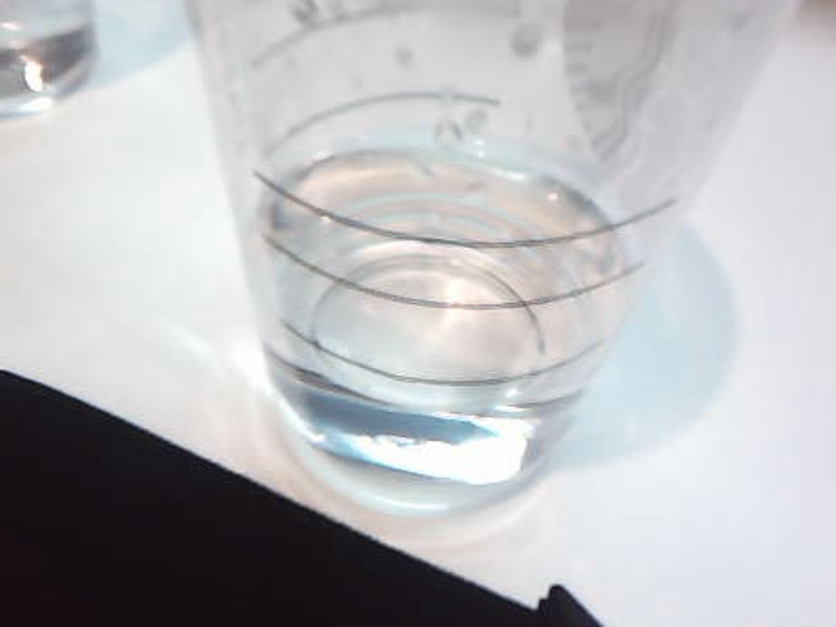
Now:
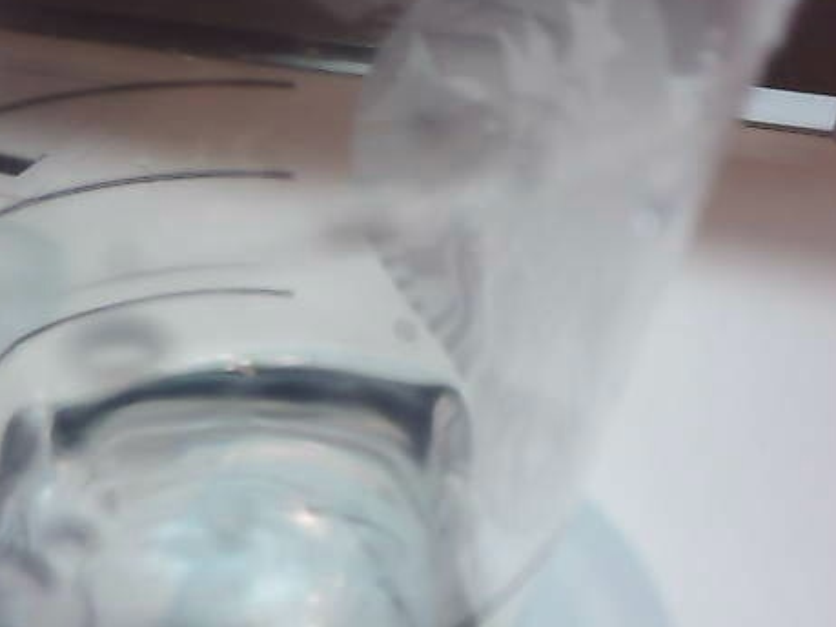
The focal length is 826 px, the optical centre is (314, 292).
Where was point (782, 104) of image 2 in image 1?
out of view
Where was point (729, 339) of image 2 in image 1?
out of view
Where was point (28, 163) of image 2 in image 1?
out of view
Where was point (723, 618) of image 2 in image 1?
[808, 302]
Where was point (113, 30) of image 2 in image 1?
out of view
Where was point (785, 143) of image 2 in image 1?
out of view
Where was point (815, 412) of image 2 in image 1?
out of view
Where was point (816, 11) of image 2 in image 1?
out of view
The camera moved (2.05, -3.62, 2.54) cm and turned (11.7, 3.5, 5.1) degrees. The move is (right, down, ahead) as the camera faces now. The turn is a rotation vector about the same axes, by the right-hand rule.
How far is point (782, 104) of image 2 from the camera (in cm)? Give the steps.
Same point in image 1: out of view, so can't triangulate
Depth by eye ≈ 36.3 cm
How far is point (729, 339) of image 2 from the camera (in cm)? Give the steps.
Same point in image 1: out of view, so can't triangulate
Depth by eye ≈ 24.9 cm
